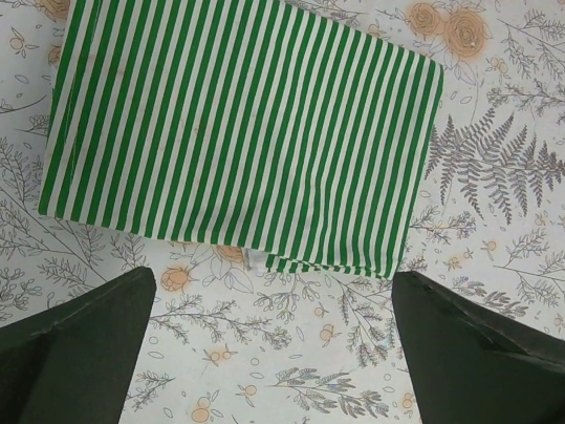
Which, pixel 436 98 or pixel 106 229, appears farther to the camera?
pixel 436 98

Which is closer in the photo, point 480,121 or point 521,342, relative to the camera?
point 521,342

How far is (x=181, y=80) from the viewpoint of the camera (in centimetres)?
28.9

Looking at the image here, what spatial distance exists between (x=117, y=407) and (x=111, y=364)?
1.6 centimetres

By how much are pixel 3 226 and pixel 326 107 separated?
0.798 ft

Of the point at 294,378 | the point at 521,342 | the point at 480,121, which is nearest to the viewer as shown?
the point at 521,342

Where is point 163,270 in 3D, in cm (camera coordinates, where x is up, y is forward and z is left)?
(-4.3, 29.7, 8.8)

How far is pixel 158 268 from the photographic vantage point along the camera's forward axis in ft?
0.97

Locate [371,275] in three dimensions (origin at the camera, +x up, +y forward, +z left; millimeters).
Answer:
(-50, 319, -70)

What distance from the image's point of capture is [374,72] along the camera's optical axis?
12.77 inches

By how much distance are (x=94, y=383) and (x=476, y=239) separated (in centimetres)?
34.1

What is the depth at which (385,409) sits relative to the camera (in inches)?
13.39

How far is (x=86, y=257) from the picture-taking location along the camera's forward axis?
0.28 metres

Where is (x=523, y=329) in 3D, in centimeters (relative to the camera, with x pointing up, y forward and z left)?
(-2.6, 9.0, -5.4)

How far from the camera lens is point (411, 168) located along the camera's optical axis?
12.64 inches

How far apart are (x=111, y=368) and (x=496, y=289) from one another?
13.90 inches

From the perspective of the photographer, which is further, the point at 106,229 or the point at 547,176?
the point at 547,176

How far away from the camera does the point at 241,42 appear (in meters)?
0.30

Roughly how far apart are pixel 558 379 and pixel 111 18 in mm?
307

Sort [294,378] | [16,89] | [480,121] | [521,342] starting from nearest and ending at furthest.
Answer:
1. [521,342]
2. [16,89]
3. [294,378]
4. [480,121]

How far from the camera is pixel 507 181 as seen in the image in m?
0.37

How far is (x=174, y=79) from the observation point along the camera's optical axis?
287mm

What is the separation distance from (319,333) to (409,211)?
12.0 cm
